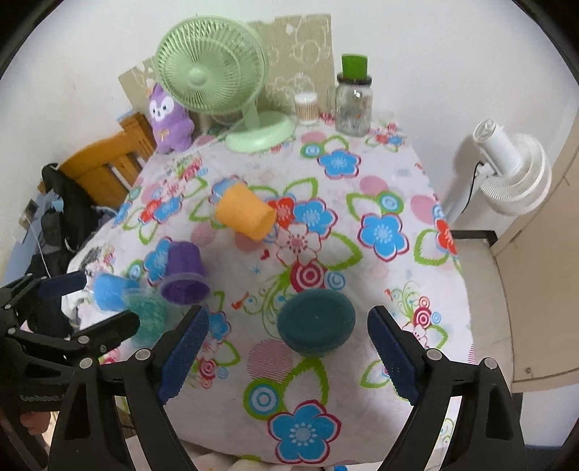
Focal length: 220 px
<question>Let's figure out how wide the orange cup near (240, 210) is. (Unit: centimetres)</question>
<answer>5.7 centimetres</answer>
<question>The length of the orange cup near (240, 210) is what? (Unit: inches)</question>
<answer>3.4 inches</answer>
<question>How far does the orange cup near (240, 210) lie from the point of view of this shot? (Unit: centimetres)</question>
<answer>29.9 centimetres</answer>
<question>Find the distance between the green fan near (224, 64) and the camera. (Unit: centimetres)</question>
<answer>24.7 centimetres</answer>
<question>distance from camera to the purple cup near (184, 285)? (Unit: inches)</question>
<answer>11.1 inches</answer>
